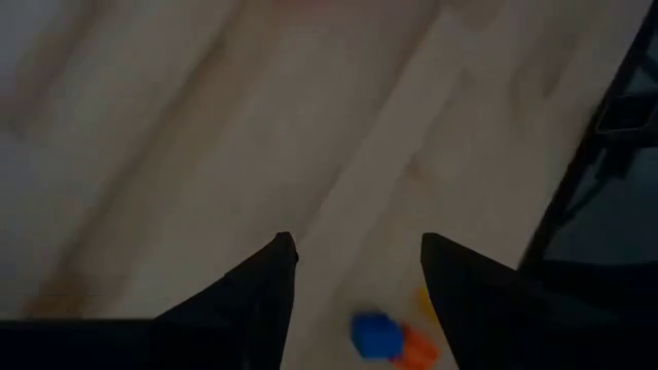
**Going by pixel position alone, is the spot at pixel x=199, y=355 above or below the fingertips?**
In the photo, the spot at pixel x=199, y=355 is below the fingertips.

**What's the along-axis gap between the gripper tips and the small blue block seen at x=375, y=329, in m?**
About 0.107 m, forward only.

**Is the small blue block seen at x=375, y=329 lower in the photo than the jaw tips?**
Yes.

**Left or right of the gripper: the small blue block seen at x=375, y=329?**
Easy: right.

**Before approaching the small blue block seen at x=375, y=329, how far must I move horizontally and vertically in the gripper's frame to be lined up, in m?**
Shift 0.024 m right and 0.134 m down.

